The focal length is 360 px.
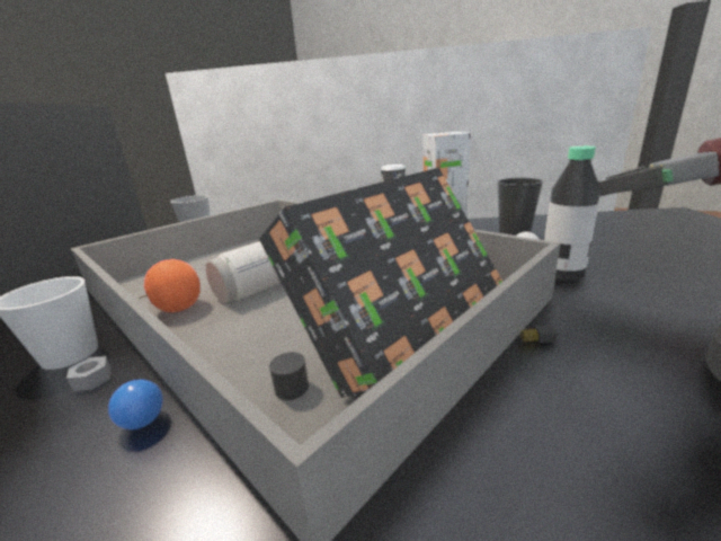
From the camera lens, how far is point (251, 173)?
1.09 m

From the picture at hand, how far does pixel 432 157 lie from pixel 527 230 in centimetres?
22.6

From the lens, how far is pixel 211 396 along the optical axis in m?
0.25

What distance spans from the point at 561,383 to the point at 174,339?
339mm

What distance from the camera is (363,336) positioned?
0.909 ft

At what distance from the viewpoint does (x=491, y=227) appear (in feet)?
2.50

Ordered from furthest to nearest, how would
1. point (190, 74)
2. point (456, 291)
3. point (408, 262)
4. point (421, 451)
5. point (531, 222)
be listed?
point (190, 74)
point (531, 222)
point (456, 291)
point (408, 262)
point (421, 451)

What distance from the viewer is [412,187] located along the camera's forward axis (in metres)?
0.38

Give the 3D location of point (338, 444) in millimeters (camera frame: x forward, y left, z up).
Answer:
(199, 12, -97)

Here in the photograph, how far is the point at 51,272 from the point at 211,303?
37.6 cm

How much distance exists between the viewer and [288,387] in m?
0.32

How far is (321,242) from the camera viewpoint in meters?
0.29

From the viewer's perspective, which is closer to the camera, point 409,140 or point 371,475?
point 371,475

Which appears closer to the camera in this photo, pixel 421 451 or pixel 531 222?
pixel 421 451

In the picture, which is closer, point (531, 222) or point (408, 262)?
point (408, 262)

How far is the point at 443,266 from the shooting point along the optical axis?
1.183 feet

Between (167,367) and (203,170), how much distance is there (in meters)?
0.91

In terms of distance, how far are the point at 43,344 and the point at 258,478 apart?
0.31 metres

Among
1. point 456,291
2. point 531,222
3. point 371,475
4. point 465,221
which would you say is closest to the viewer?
point 371,475

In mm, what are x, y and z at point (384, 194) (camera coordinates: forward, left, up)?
(349, -24, 74)

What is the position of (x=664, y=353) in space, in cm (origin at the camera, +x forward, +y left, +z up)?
(34.9, -29.6, -8.1)

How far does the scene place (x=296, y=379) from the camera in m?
0.32

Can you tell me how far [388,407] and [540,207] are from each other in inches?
40.55
